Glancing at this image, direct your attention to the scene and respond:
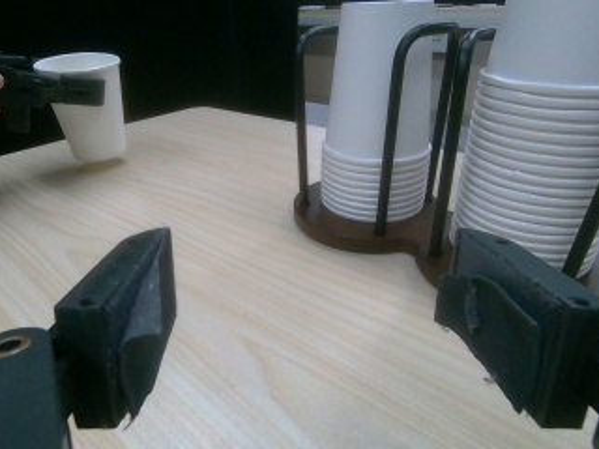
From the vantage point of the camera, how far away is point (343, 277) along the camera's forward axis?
0.806ft

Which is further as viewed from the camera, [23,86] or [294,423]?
[23,86]

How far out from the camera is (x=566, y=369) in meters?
0.069

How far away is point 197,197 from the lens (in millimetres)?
348

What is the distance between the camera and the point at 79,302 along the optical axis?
6.3 cm

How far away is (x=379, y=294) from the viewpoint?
0.759 ft

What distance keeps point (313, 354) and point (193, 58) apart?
4.687 ft

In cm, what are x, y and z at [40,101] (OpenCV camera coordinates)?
(-21.1, -10.0, 31.7)

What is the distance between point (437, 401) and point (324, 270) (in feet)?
0.334

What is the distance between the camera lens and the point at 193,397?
0.566 feet

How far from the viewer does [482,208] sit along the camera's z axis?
22.1 centimetres

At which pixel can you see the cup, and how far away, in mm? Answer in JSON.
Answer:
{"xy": [98, 133], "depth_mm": 386}

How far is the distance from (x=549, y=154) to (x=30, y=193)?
15.85 inches

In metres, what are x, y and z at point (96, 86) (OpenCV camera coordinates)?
(-0.182, -0.124, 0.354)

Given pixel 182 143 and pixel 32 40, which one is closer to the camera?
pixel 182 143

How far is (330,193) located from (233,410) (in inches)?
6.49

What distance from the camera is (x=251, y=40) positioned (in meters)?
1.426

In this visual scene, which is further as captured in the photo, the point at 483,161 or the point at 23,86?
the point at 23,86
